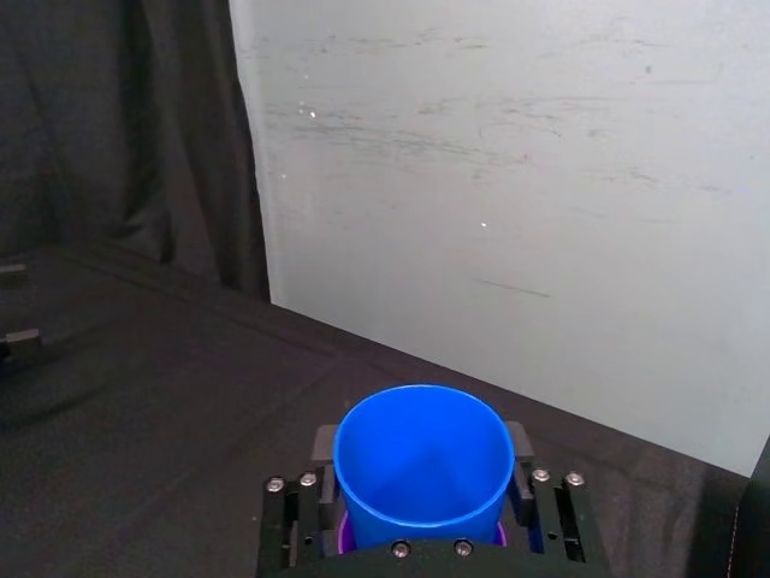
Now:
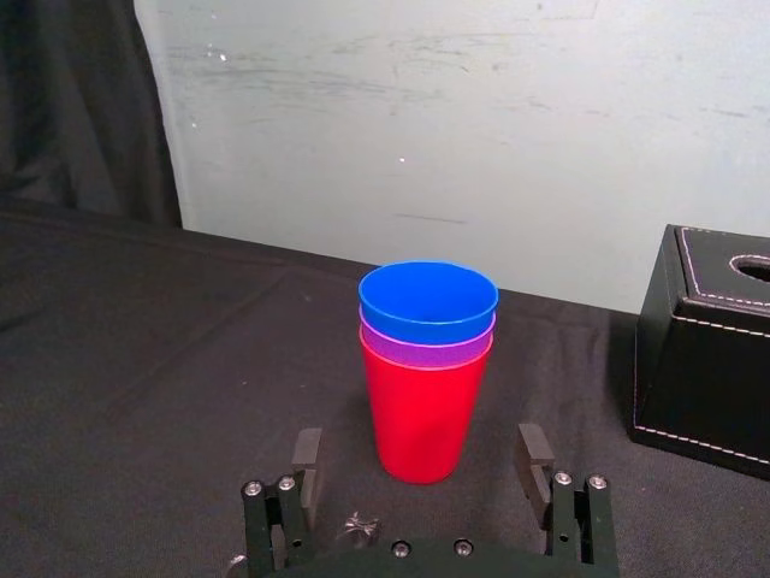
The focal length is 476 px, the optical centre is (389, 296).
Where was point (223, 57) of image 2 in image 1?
[313, 114]
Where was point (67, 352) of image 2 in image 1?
[104, 448]
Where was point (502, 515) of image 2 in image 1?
out of view
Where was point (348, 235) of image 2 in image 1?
[424, 295]
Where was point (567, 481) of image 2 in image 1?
on the gripper
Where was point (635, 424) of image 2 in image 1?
out of view
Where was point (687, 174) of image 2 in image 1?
out of view
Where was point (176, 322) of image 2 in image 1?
[211, 420]
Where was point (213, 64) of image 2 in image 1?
[304, 120]
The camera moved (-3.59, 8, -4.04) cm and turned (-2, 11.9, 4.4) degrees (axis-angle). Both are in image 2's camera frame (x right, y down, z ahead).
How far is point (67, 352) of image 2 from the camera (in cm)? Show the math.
Match in image 1: (104, 448)
Lens distortion: small
With the camera's turn undone = (104, 448) rotated by (2, -11.9, -4.4) degrees = (-32, 482)
Shift in y = 482 - 352 = 130 px
Pixels from centre = 482 - 296 = 186 px
Depth = (focal length * move down - pixels from centre * move ahead) / shift = (476 * 8 - 186 * (-4.04)) / 130 = (3808 - (-751.44)) / 130 = 4559.44 / 130 = 35.1 cm
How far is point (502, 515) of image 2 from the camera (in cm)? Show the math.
Match in image 1: out of view, so can't triangulate
Estimated depth ~ 23.2 cm
